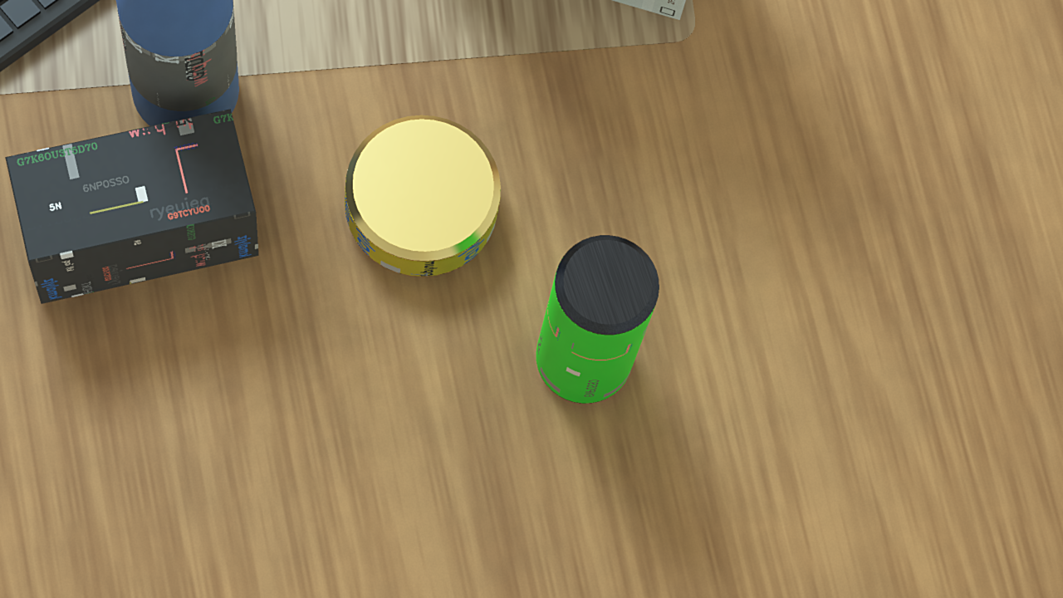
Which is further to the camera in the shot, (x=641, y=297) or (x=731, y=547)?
(x=731, y=547)

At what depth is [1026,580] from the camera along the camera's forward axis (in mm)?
1480

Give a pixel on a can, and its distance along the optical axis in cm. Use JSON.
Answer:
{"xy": [596, 318], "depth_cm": 136.7}

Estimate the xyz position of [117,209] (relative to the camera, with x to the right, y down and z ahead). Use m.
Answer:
(-0.217, -0.047, 1.431)

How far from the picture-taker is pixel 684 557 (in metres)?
1.470

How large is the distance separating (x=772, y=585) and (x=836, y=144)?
26.0 centimetres

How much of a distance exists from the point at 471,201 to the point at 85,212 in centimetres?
20.9

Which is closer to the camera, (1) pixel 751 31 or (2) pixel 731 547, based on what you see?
(2) pixel 731 547

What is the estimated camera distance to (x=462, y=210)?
1.485 meters

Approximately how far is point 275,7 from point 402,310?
0.635ft

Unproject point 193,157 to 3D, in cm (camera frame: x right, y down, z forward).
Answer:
(-17.9, -7.5, 144.4)

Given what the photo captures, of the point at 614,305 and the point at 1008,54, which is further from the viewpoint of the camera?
the point at 1008,54

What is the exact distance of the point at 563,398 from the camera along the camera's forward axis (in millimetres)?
1488

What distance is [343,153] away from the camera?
152.7cm

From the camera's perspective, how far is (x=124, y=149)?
1.442 metres

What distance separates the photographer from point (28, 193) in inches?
56.32

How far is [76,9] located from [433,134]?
0.709 ft

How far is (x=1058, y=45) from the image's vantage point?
62.24 inches
